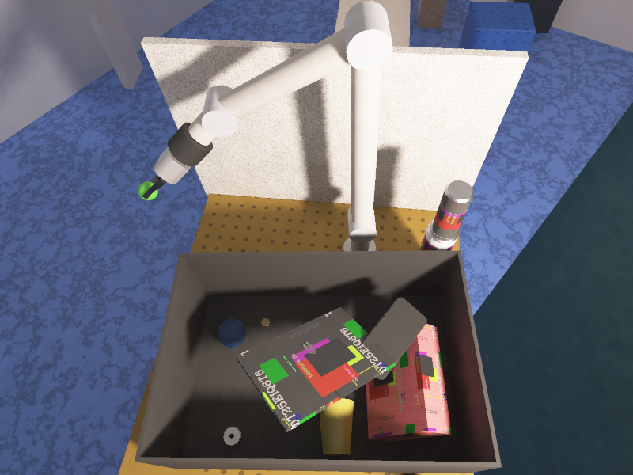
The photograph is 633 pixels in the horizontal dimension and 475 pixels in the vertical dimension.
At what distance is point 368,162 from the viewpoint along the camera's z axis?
2.613 feet

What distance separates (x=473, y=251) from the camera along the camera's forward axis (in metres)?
2.08

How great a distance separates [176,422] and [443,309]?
2.104ft

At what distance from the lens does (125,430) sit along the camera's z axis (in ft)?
5.63

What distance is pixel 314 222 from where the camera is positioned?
1197 mm

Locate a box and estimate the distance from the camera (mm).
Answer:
(411, 394), 806 mm

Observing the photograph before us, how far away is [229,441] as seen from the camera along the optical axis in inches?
35.23

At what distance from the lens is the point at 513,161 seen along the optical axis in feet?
7.80

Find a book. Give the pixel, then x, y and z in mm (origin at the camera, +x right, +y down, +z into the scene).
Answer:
(313, 366), at (-5, 236, 763)

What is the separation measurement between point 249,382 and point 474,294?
134.2 centimetres

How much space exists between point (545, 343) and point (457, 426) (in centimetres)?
42.3

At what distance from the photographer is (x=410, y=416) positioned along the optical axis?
79.1cm

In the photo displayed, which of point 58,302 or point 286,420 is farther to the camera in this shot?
point 58,302

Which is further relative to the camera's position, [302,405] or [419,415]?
[419,415]

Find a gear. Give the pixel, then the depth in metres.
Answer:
(229, 434), 0.902 metres

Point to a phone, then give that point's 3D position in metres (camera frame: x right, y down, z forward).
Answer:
(396,330), at (0.161, 0.186, 0.838)

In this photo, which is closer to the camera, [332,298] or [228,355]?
[228,355]

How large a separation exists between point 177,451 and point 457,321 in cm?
64.4

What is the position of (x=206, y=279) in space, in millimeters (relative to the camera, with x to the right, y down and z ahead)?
(-265, 102, 1005)

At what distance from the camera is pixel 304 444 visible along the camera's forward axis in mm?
895

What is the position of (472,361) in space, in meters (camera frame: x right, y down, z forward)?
(0.294, 0.233, 0.787)
